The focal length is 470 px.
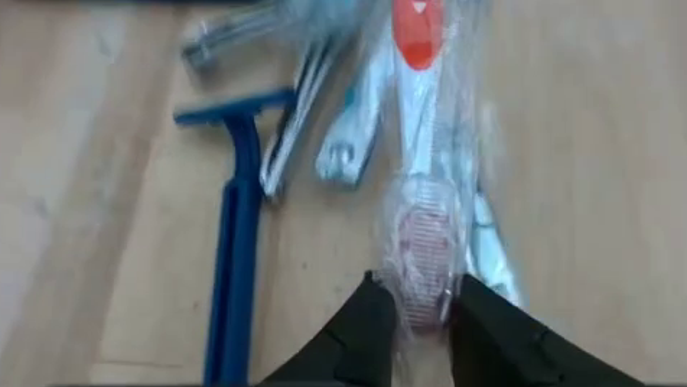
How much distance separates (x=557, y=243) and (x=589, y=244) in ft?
0.034

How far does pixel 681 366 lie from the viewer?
127mm

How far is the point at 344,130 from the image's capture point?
0.487 ft

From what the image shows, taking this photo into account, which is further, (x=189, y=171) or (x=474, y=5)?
(x=474, y=5)

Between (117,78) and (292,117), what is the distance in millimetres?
68

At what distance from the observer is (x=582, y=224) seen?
0.146 meters

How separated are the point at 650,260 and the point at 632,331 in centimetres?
2.4

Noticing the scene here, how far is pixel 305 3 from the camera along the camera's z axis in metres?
0.165

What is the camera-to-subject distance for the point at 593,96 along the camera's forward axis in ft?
0.546

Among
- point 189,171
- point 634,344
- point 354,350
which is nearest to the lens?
point 354,350

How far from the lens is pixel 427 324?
3.83 inches

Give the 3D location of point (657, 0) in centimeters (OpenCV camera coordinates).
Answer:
(12.7, -7.8, 18.5)

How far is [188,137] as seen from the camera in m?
0.164

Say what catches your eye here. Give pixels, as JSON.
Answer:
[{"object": "orange-and-white handle", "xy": [414, 35]}]

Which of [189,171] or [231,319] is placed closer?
[231,319]

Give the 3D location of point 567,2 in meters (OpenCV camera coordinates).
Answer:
(0.090, -0.077, 0.185)

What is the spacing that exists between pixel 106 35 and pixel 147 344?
4.64 inches

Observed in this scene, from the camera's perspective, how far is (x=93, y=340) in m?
0.137
